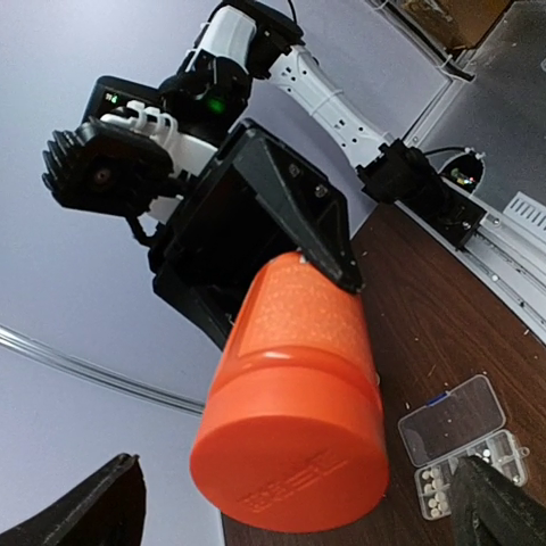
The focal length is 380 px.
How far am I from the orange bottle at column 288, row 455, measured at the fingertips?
Around 1.7 centimetres to the orange bottle at column 288, row 455.
